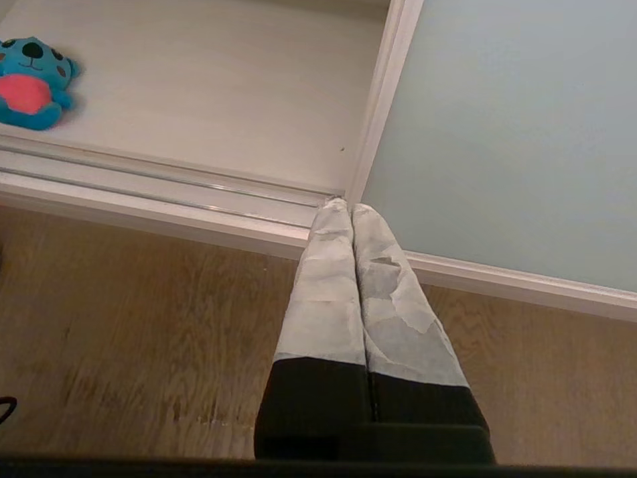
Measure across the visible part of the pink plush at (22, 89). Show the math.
True size ~ 6.1 cm
Edges: (17, 110), (26, 75)
Size in the image = sqrt((26 - 17)**2 + (110 - 75)**2) = 36 px
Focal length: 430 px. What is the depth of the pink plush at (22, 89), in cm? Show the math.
Distance = focal length * true size / size in the image = 430 * 6.1 / 36 = 72.9 cm
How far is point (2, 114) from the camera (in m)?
0.694
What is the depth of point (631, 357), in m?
0.746
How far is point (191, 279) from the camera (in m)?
0.741
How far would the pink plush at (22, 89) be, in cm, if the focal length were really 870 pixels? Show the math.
Distance = focal length * true size / size in the image = 870 * 6.1 / 36 = 147.4 cm
